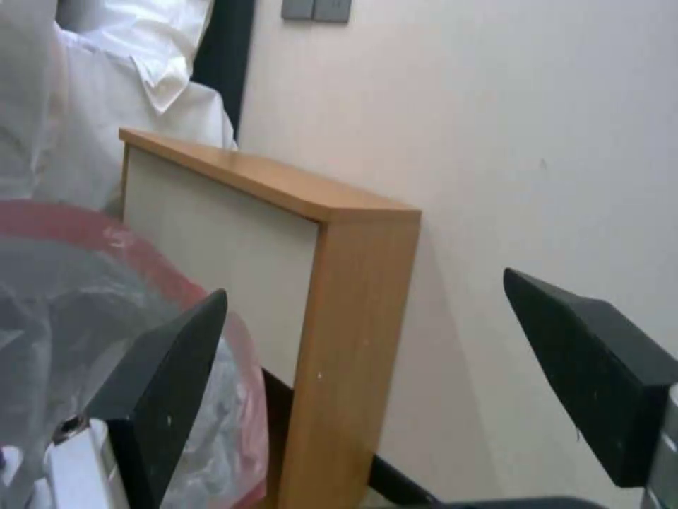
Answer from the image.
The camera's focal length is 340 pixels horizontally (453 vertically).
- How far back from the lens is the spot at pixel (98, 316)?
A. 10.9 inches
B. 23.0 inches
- A
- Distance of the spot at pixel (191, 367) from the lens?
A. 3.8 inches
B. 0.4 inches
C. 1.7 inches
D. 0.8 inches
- A
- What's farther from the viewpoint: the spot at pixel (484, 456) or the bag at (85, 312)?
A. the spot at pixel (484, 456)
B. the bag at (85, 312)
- A
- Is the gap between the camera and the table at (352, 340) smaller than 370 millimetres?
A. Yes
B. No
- B
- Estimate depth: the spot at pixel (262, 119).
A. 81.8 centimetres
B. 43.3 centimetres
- A
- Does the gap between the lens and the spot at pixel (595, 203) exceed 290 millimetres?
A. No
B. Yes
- B
